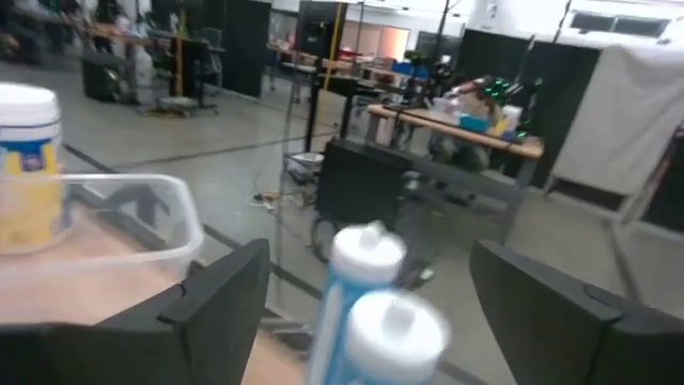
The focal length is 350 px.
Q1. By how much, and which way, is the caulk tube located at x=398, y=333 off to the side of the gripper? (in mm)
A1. About 17 millimeters to the right, I think.

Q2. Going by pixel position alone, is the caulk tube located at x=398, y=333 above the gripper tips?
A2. No.

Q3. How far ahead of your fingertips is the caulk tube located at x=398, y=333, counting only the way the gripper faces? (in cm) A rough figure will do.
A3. Around 3 centimeters forward.

